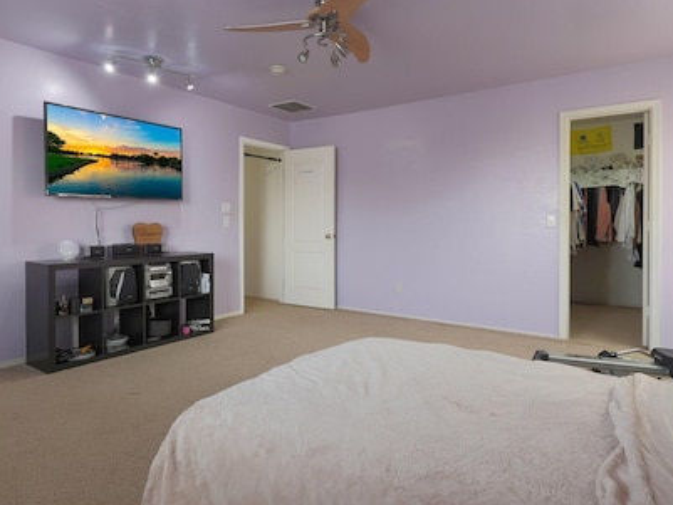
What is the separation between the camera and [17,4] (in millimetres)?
2563

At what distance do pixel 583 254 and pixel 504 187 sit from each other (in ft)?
9.08

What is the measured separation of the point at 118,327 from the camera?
3872 millimetres

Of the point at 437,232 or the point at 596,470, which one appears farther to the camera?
the point at 437,232

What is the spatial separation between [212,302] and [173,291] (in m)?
0.41

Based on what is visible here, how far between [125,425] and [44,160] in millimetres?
2266

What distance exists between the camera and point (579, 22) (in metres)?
2.93

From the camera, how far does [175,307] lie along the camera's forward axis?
4110 mm

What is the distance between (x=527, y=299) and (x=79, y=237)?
4160 millimetres

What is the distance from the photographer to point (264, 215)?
644 centimetres

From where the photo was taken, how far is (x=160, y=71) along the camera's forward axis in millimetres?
3769

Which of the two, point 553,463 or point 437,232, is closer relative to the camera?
point 553,463

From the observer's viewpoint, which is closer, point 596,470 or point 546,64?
point 596,470

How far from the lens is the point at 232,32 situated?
2.97m

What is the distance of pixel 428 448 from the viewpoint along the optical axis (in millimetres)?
1187

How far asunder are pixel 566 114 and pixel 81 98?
4.36 m

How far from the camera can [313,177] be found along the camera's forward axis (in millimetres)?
5627

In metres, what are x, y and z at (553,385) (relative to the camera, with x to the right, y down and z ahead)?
(0.78, 0.47, 1.64)

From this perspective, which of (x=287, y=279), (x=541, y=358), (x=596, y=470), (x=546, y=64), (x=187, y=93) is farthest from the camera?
(x=287, y=279)

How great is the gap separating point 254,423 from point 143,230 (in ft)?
10.3

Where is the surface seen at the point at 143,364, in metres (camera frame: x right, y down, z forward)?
(-1.50, 0.85, 3.40)

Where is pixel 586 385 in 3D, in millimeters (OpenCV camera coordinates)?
(894, 467, 1639)

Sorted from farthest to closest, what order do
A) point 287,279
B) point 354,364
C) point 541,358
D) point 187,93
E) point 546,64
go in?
point 287,279 → point 187,93 → point 546,64 → point 541,358 → point 354,364
